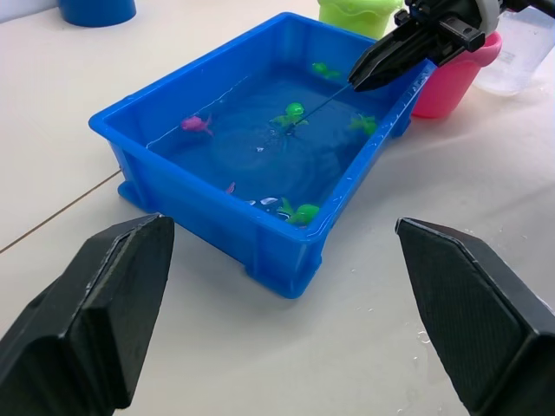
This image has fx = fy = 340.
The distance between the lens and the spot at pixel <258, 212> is 0.20 metres.
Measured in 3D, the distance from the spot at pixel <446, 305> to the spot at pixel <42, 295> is 0.08 metres.
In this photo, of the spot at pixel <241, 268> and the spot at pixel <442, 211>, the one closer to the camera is the spot at pixel <241, 268>.
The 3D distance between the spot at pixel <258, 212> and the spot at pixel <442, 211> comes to 0.21 metres.
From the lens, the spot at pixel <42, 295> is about 0.06 metres away.
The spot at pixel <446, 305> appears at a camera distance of 0.08 metres.
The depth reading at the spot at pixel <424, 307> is 0.09 metres.
